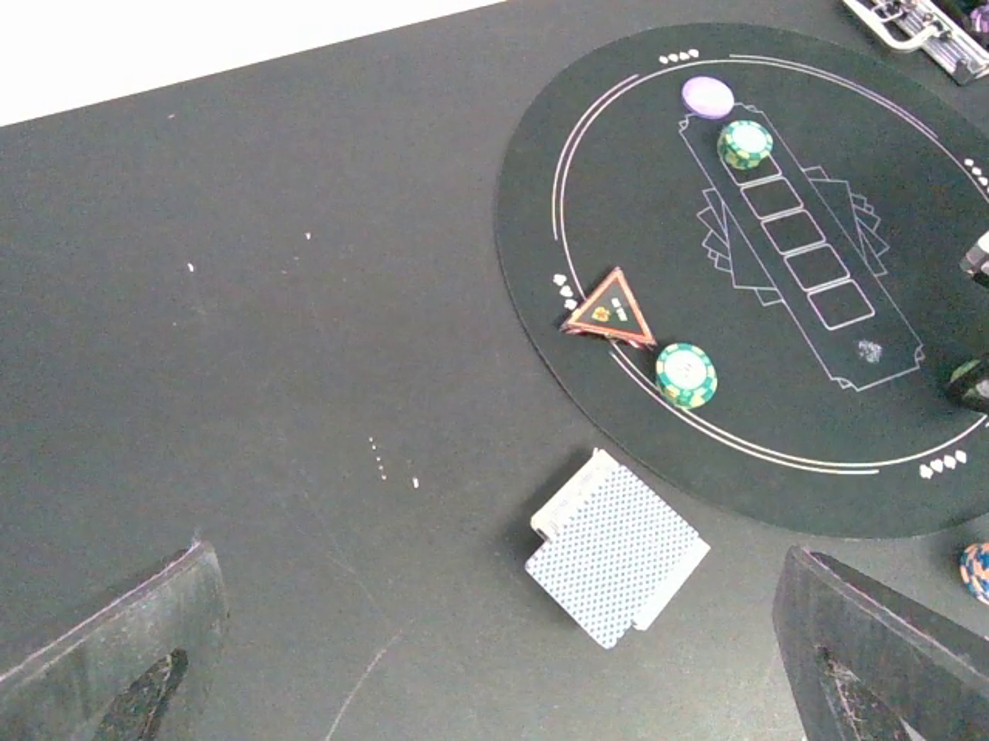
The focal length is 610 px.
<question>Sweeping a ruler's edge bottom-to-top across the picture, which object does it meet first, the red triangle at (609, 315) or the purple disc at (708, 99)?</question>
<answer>The red triangle.</answer>
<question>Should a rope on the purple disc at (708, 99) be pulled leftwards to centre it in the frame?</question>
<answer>Yes.</answer>
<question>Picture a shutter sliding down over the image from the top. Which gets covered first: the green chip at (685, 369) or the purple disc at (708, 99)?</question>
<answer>The purple disc.</answer>
